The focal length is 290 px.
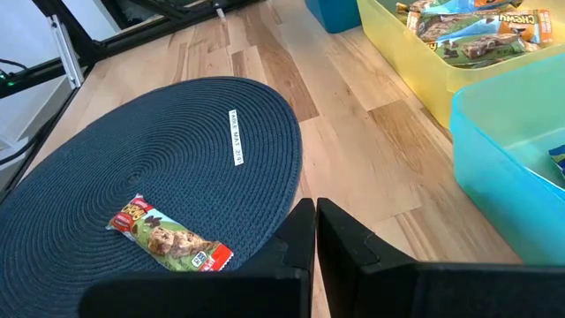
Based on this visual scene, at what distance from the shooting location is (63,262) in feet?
0.876

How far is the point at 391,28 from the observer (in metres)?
0.291

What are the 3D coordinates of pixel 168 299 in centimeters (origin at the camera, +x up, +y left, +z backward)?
(-1.9, 1.6, -4.0)

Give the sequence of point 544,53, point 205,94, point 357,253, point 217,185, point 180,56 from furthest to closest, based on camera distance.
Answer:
point 180,56 → point 205,94 → point 217,185 → point 544,53 → point 357,253

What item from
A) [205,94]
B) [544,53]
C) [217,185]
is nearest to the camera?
[544,53]

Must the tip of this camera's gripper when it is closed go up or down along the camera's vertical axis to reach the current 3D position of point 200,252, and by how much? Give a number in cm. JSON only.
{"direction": "down", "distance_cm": 5.1}

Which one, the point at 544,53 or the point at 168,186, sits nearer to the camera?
the point at 544,53

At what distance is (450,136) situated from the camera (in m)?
0.247

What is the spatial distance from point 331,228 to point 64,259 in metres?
0.293

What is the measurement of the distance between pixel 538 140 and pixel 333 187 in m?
0.155

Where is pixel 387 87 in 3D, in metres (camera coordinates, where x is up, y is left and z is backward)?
(0.076, -0.111, -0.313)

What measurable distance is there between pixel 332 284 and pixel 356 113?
0.239m

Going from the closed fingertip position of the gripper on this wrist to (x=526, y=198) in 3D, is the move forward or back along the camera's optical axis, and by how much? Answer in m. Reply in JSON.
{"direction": "forward", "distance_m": 0.038}

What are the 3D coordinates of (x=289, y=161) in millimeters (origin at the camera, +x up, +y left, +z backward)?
(-1, -6, -276)

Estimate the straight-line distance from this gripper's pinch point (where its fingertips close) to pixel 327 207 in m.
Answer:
0.011

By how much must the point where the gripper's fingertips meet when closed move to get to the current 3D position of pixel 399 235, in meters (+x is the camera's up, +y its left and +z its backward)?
(-0.033, -0.069, -0.093)

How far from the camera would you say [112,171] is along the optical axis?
1.120ft

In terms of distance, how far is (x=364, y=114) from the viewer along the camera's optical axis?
29.5 cm

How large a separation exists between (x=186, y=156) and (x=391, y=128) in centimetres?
21.1

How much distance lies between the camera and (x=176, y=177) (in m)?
0.303

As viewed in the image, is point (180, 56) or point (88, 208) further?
point (180, 56)

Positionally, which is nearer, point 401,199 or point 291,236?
point 291,236

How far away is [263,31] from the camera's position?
501 mm

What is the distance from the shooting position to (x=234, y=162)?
0.295m

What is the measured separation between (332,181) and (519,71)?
0.146 meters

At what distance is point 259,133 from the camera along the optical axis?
1.038 ft
